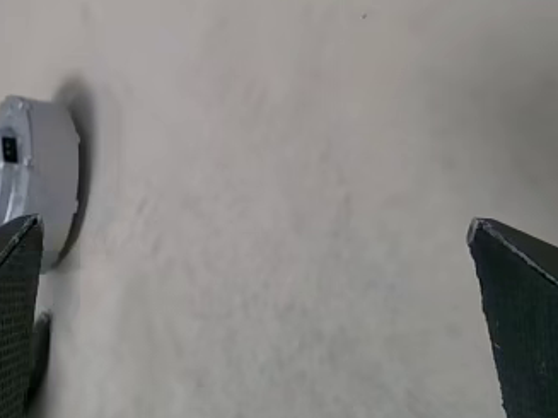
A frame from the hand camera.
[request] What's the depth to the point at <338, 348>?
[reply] 6.8 in.
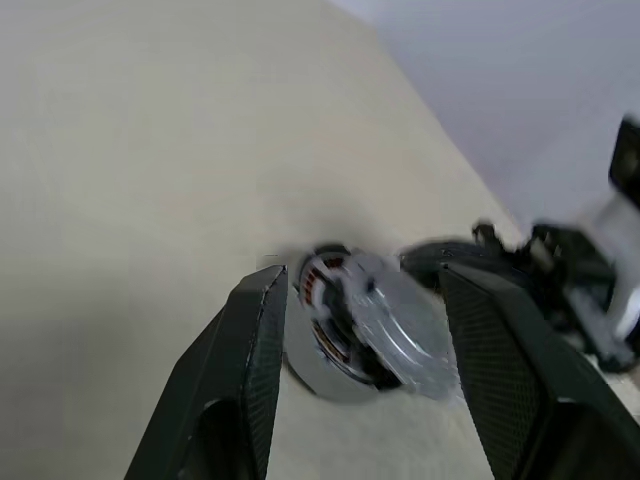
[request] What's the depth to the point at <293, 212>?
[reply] 10.8 in.
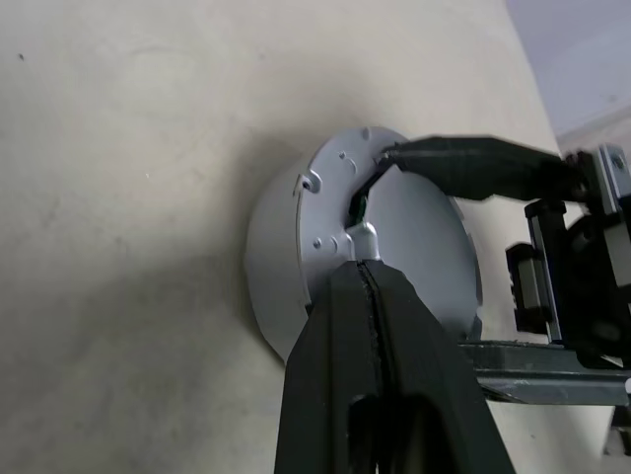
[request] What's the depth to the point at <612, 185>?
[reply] 5.0 in.
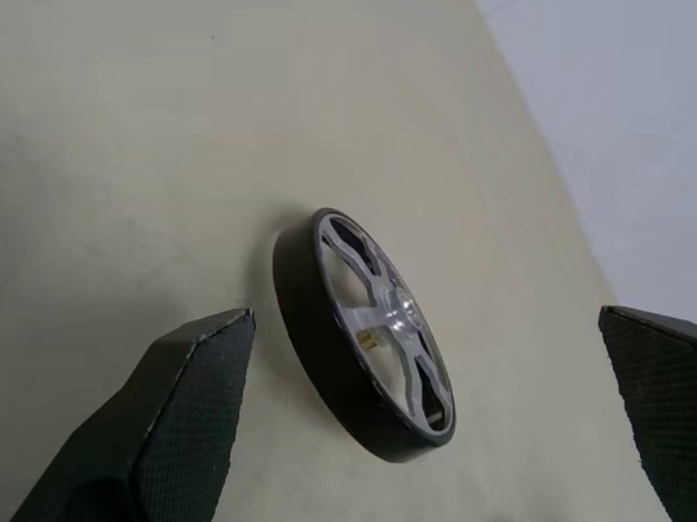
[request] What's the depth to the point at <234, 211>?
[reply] 5.8 in.
